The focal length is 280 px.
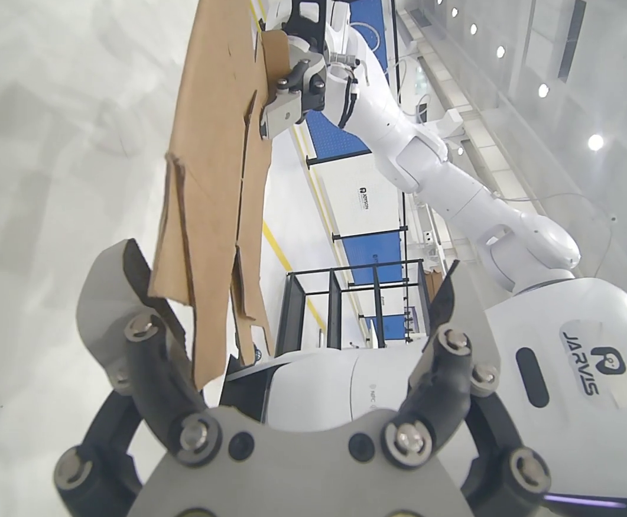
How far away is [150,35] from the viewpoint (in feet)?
1.000

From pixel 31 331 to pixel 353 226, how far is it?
13.154ft

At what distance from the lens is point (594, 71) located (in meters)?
3.156

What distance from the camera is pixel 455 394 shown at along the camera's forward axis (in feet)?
0.226

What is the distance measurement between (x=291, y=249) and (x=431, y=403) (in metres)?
2.502

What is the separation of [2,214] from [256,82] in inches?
7.37

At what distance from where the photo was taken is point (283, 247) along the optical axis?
93.24 inches

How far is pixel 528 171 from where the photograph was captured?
14.791ft

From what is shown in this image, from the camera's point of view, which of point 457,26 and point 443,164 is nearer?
point 443,164

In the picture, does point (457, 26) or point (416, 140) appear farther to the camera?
point (457, 26)

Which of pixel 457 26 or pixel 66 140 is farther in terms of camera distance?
pixel 457 26

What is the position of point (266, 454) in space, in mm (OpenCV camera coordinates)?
(-10, 40, 57)

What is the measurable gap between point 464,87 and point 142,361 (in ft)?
22.860

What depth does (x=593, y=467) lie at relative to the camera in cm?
27.1

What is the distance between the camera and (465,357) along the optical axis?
3.16 inches

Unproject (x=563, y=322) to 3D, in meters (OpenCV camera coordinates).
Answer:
(0.303, 0.078, 0.339)

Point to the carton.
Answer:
[209, 166]

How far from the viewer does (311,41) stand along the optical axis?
274 millimetres
